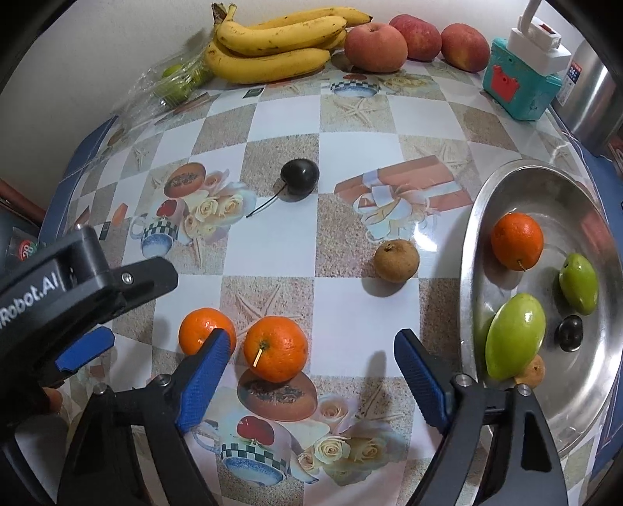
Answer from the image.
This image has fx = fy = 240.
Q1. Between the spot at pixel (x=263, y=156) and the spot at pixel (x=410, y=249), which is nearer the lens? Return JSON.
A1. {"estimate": "spot at pixel (x=410, y=249)"}

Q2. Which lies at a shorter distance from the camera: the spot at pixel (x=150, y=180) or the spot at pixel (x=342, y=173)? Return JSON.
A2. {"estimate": "spot at pixel (x=342, y=173)"}

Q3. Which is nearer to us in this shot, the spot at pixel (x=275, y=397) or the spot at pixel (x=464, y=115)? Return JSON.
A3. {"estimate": "spot at pixel (x=275, y=397)"}

